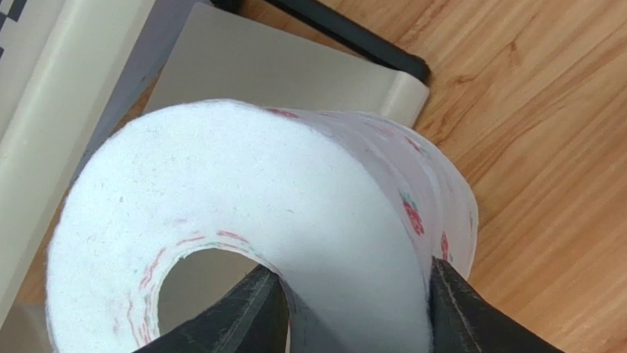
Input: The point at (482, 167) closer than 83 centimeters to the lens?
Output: yes
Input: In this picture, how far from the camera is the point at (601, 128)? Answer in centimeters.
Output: 30.2 centimeters or so.
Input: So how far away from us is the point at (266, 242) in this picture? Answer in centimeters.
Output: 12.8 centimeters, roughly.
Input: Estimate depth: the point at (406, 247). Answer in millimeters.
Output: I'd estimate 118 millimeters.
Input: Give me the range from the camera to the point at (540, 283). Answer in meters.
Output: Maybe 0.297 meters.
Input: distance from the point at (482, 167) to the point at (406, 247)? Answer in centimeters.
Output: 23.6 centimeters or so.
